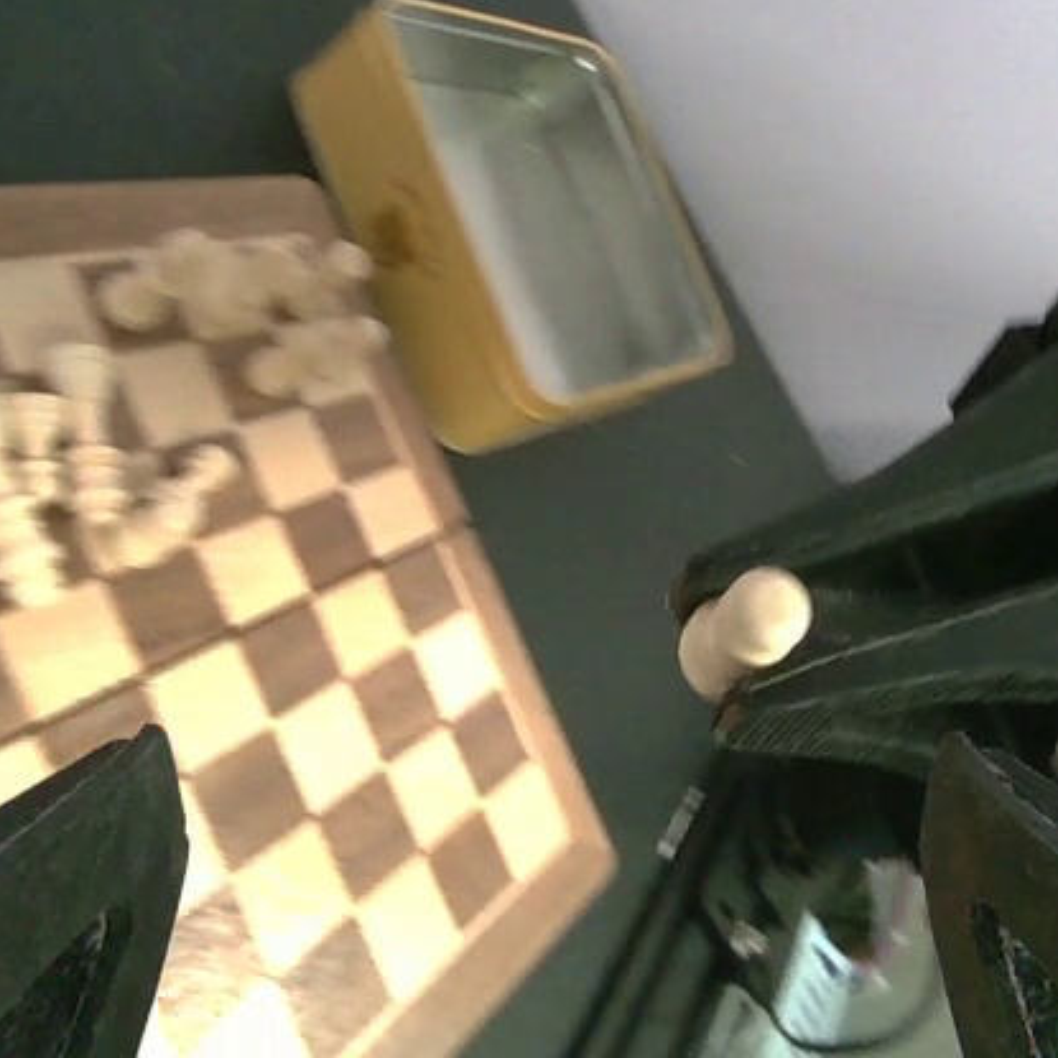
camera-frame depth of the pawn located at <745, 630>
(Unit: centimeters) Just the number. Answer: 13.6
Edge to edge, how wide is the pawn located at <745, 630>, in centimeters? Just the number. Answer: 1.1
